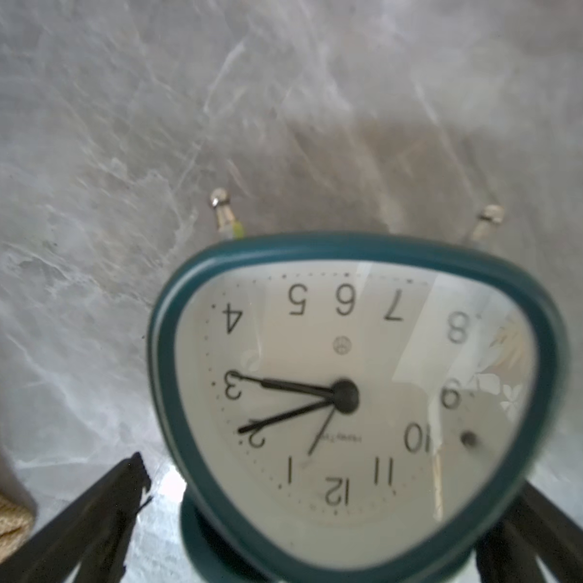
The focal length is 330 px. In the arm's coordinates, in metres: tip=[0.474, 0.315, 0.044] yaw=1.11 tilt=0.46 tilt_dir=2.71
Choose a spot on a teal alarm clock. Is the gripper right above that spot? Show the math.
Teal alarm clock: at (345, 394)
Going straight down, the gripper lands at: (302, 476)
Offset right in the image ~ 0.010 m
Offset up in the image ~ 0.027 m
Image right, in the arm's axes = (cos(yaw), sin(yaw)) = (cos(1.11), sin(1.11)) = (0.445, 0.896)
Image up, in the arm's axes = (-sin(yaw), cos(yaw)) = (-0.896, 0.445)
Move = offset right * image right + offset up * image up = 0.010 * (0.445, 0.896) + 0.027 * (-0.896, 0.445) = (-0.020, 0.021) m
New position = tip + move = (0.474, 0.315) + (-0.020, 0.021) = (0.454, 0.336) m
Length of the move = sqrt((-0.020)**2 + 0.021**2) = 0.029 m
Lined up (within 0.02 m)? 0.029 >= 0.02, so no
